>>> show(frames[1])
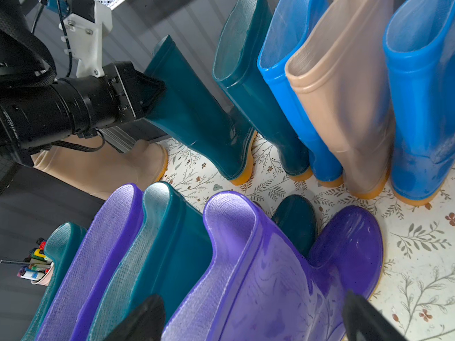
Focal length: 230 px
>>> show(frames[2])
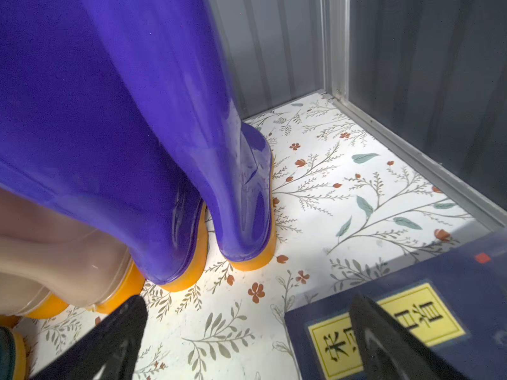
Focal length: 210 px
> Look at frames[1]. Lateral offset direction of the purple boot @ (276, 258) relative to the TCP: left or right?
With respect to the fingers, the purple boot @ (276, 258) is located on the right.
